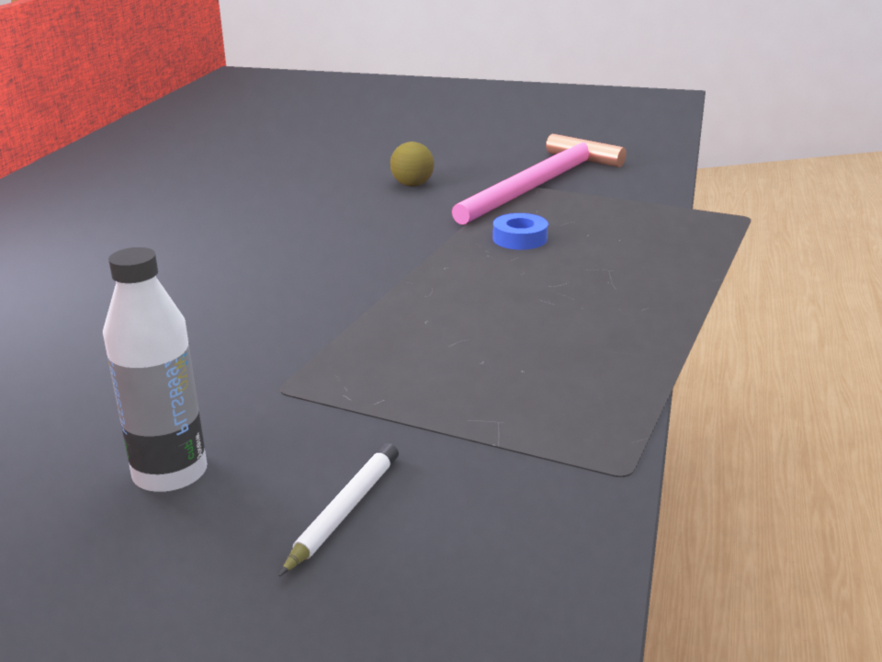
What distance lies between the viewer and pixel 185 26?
1.734 m

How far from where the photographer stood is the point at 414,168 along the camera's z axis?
1231 millimetres

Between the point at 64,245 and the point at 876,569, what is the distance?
141.5cm

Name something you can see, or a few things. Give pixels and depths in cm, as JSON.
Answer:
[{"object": "hammer", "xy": [539, 174], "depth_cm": 123.9}]

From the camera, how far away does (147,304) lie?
2.121ft

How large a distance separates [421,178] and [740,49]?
2.541 m

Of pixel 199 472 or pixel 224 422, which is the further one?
pixel 224 422

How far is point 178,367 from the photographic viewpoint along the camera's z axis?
0.669 meters

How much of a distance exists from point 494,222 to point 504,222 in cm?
1.2

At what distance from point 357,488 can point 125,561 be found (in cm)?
16.0

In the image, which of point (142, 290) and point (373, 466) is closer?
point (142, 290)

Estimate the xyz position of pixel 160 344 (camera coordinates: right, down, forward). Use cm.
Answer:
(-18.7, 0.9, 65.2)

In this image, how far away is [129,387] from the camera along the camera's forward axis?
663mm

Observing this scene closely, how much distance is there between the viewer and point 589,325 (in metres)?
0.916

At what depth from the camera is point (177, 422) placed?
2.242 ft

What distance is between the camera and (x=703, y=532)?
1786 mm

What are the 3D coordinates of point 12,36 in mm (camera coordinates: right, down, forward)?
(-574, -395, 1308)

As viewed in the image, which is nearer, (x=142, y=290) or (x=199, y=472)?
(x=142, y=290)
